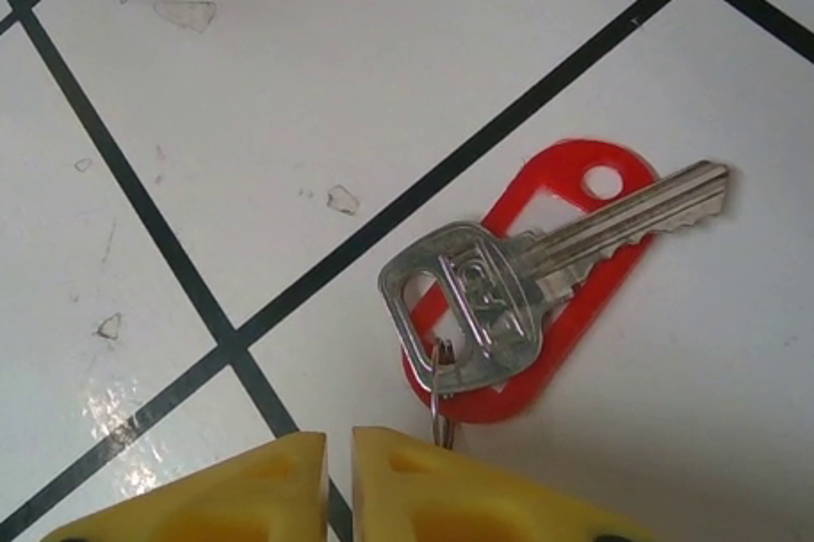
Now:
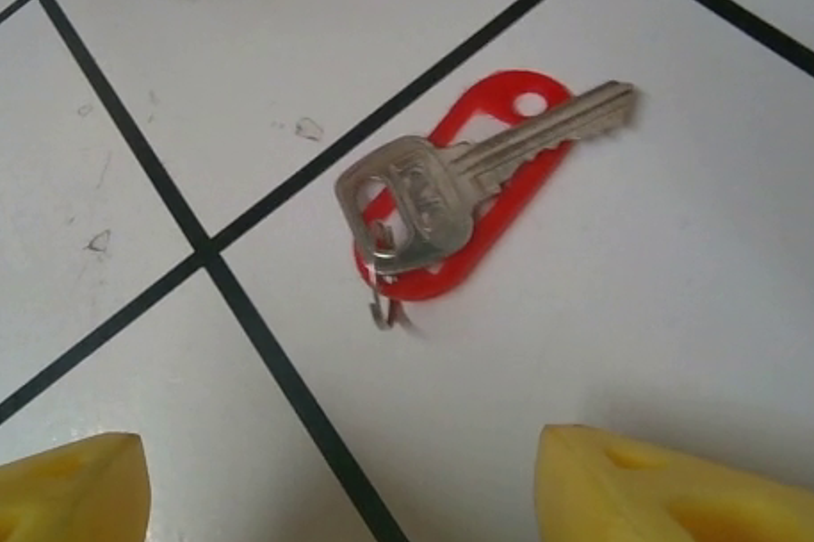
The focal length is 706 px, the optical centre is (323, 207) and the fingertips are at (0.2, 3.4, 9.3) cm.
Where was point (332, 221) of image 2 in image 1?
[375, 316]
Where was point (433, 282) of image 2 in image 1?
[498, 403]
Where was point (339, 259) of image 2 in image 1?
[384, 362]
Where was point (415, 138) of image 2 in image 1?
[470, 225]
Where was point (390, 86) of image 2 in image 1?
[435, 151]
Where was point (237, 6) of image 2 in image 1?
[251, 41]
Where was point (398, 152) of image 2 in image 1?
[451, 242]
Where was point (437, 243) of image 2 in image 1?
[502, 359]
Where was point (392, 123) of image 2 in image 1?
[440, 199]
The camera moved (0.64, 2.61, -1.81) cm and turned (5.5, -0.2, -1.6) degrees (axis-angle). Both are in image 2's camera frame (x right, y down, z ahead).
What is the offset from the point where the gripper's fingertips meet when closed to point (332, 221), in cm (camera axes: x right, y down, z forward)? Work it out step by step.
Match in image 1: (375, 316)
Lens distortion: small
Without the rotation = (375, 316) rotated by (-5.5, 0.2, 1.6) degrees = (374, 388)
Parallax in y = 388 - 221 = 167 px
Pixels from centre = 388 - 207 = 181 px
Depth = (focal length * move down - pixels from centre * move ahead) / parallax = (706 * 2.61 - 181 * (-1.81)) / 167 = (1842.66 - (-327.61)) / 167 = 2170.27 / 167 = 13.0 cm
Right of the camera = (x - centre x) * depth / focal length = (332 - 323) * 13.0 / 706 = 0.2 cm
Down from the camera = (y - centre y) * depth / focal length = (221 - 207) * 13.0 / 706 = 0.3 cm
Offset = (right, down, depth) - fingertips = (0.2, 0.3, 13.0) - (0.2, 3.4, 9.3) = (0.0, -3.1, 3.7) cm
Between the fingers? no
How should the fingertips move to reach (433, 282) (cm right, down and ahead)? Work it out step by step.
Match in image 1: (498, 403)
Lens distortion: small
Without the rotation = (498, 403) rotated by (-5.5, 0.2, 1.6) degrees = (500, 484)
Parallax in y = 484 - 282 = 202 px
Pixels from centre = 484 - 207 = 277 px
Depth = (focal length * move down - pixels from centre * move ahead) / parallax = (706 * 2.61 - 277 * (-1.81)) / 202 = (1842.66 - (-501.37)) / 202 = 2344.03 / 202 = 11.6 cm
Right of the camera = (x - centre x) * depth / focal length = (433 - 323) * 11.6 / 706 = 1.8 cm
Down from the camera = (y - centre y) * depth / focal length = (282 - 207) * 11.6 / 706 = 1.2 cm
Offset = (right, down, depth) - fingertips = (1.8, 1.2, 11.6) - (0.2, 3.4, 9.3) = (1.6, -2.2, 2.3) cm
Between the fingers? no
